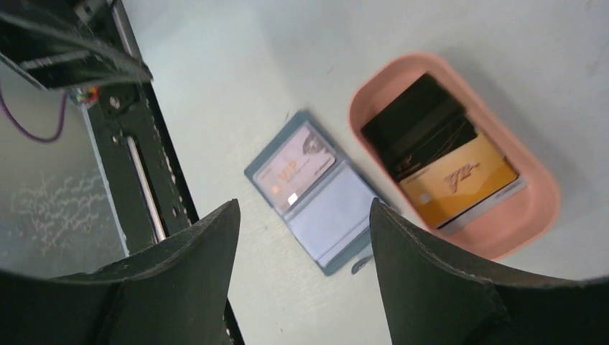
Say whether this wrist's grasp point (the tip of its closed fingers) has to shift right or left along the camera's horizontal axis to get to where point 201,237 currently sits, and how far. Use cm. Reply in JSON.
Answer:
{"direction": "left", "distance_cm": 3.2}

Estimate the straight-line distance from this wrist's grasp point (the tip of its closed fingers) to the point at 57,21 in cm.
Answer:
17.7

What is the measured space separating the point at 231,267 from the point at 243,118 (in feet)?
0.92

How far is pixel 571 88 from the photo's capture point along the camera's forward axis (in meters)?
0.27

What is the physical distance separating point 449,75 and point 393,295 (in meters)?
0.22

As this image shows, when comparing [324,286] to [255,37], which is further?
[255,37]

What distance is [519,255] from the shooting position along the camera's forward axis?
0.899ft

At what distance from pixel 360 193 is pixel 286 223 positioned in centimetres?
9.5

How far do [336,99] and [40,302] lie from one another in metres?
0.33

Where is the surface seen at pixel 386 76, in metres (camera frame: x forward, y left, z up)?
(0.297, -0.076, 0.092)

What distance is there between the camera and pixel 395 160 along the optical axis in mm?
305

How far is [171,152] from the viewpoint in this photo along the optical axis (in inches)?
17.01

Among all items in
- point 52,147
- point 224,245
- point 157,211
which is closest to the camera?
point 224,245

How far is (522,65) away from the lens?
0.28 meters

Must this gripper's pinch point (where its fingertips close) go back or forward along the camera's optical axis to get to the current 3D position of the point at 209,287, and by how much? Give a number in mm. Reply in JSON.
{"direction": "back", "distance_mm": 47}

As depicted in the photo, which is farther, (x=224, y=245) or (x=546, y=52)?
(x=546, y=52)

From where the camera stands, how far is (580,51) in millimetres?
265

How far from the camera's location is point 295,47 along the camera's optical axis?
1.199 feet

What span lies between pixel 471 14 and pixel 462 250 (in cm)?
29.5

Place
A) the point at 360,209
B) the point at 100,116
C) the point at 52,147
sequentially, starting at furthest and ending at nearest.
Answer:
the point at 52,147 → the point at 100,116 → the point at 360,209

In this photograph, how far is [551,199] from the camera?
239 millimetres

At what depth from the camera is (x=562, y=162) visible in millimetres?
266

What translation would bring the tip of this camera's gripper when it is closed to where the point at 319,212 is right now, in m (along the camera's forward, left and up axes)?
(0.186, -0.015, -0.026)

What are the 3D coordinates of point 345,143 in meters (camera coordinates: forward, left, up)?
(0.338, -0.041, 0.032)

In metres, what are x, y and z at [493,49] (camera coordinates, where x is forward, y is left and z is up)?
(0.289, -0.176, 0.116)

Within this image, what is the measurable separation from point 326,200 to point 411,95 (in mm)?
137

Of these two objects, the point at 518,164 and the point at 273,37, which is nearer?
the point at 518,164
